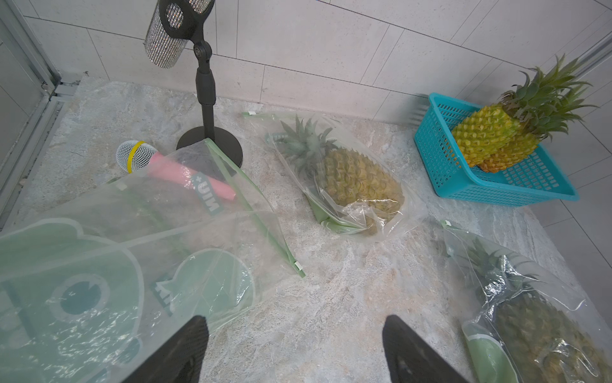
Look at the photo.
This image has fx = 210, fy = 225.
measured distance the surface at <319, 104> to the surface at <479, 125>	15.0 inches
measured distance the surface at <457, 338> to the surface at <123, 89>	28.8 inches
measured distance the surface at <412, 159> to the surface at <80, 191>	26.2 inches
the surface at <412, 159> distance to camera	21.8 inches
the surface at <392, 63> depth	19.2 inches
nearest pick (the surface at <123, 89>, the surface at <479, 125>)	the surface at <123, 89>
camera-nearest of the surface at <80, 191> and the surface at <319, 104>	the surface at <80, 191>
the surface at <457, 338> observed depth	14.2 inches
